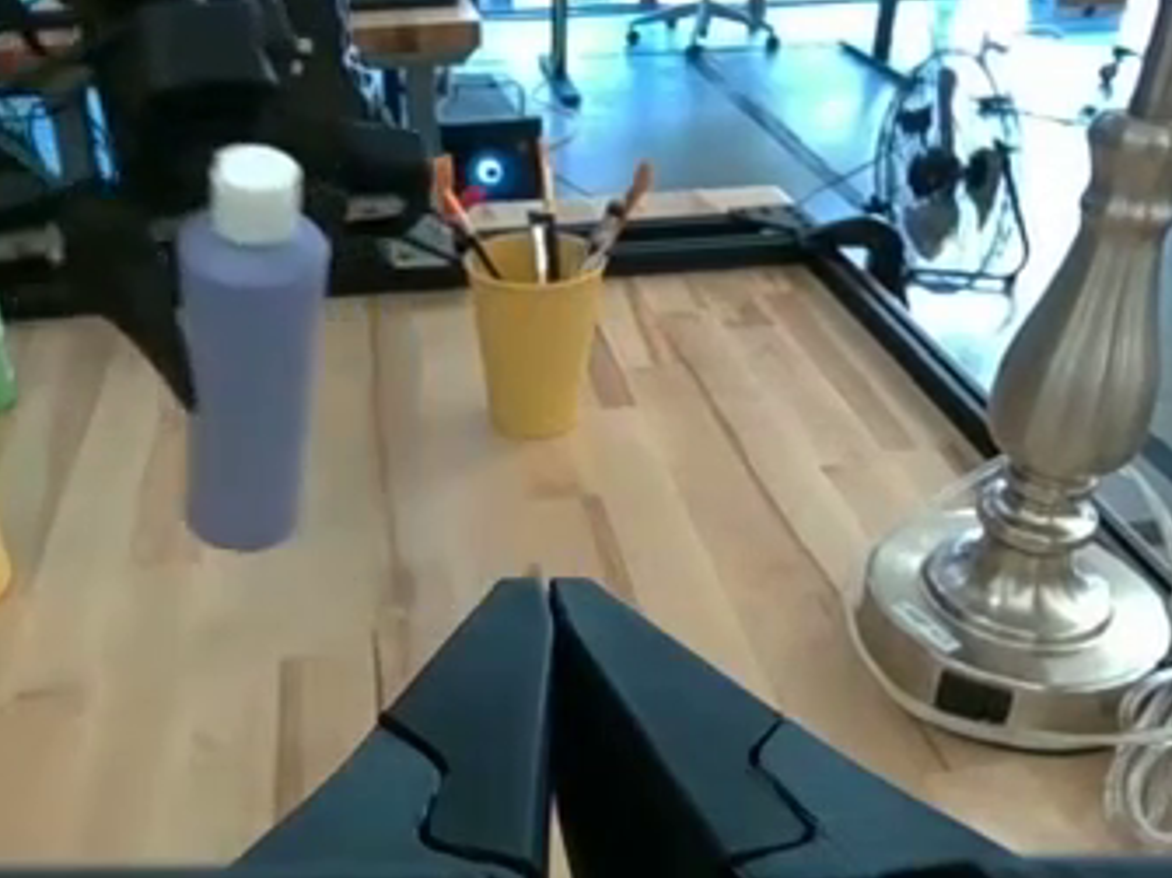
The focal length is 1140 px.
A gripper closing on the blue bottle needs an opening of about 0.044 m.
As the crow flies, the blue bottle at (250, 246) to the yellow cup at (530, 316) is 0.284 m.
